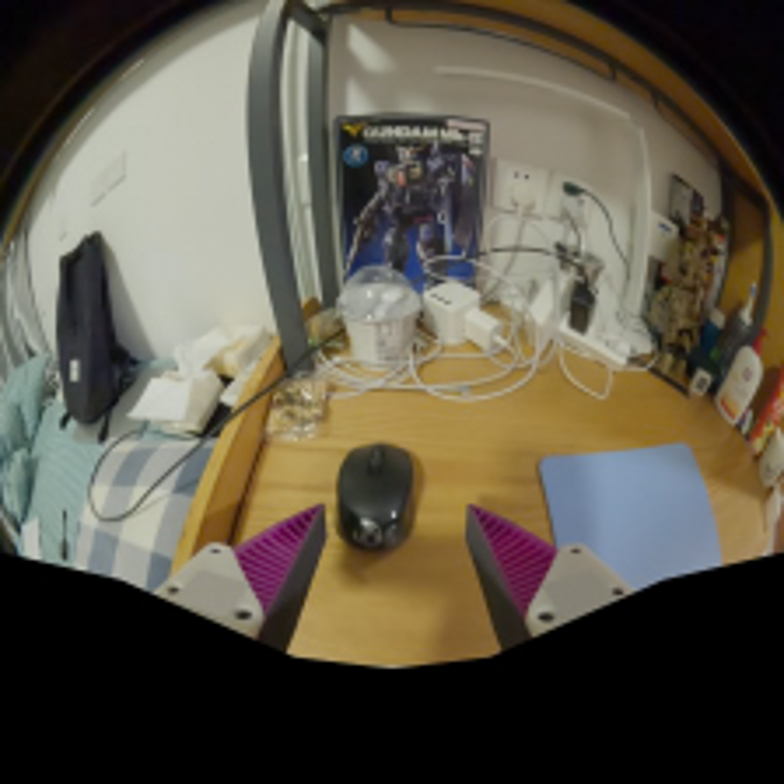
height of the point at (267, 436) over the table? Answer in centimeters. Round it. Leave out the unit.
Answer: 0
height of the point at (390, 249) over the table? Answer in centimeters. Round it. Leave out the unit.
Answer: 11
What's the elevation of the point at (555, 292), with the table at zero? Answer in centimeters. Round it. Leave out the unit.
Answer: 9
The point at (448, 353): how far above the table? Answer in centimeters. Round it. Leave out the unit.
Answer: 0
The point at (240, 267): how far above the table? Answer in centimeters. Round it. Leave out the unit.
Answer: 7
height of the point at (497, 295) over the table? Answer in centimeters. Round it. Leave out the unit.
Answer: 2
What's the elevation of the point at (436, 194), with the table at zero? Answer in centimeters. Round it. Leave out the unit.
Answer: 19
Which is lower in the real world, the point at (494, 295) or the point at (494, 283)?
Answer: point at (494, 295)
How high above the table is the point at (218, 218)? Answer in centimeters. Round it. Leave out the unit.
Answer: 18
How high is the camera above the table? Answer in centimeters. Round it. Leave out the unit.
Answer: 24
